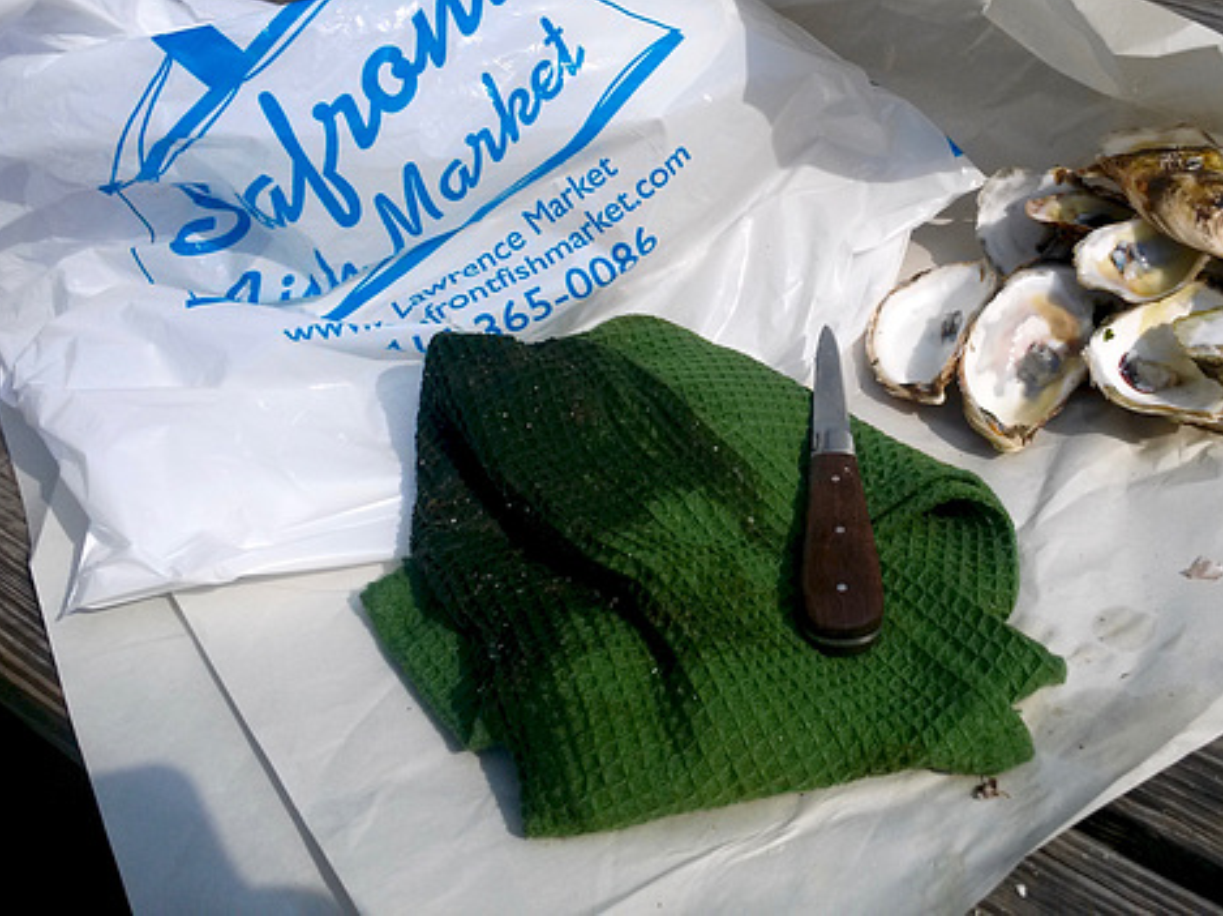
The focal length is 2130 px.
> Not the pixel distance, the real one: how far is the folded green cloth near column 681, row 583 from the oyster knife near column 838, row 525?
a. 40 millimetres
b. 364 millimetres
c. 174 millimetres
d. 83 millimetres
d. 83 millimetres
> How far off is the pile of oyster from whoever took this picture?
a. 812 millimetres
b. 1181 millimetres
b. 1181 millimetres
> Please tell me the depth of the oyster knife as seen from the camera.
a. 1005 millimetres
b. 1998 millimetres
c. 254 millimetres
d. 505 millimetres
a. 1005 millimetres
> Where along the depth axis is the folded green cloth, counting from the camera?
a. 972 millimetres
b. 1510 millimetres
a. 972 millimetres
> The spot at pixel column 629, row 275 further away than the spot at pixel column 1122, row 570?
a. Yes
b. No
a. Yes
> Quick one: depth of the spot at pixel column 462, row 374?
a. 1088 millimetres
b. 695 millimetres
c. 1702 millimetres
a. 1088 millimetres
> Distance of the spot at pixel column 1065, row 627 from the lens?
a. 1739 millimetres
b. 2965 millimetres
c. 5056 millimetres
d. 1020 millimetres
d. 1020 millimetres
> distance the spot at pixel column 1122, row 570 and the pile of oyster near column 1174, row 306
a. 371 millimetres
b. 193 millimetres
b. 193 millimetres
